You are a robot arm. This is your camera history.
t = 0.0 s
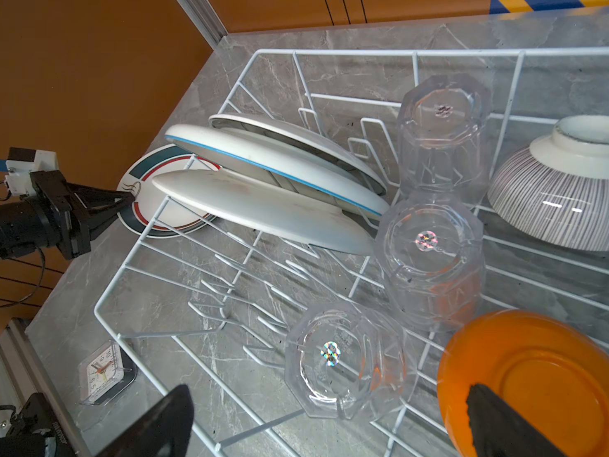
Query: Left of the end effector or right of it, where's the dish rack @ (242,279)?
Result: left
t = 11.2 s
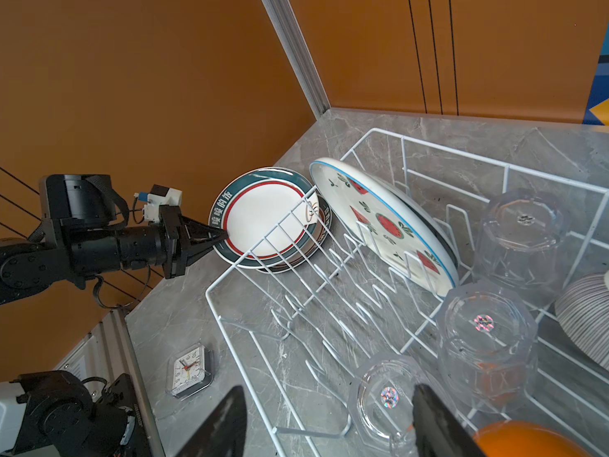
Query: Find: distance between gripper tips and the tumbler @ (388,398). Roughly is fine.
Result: about 5in
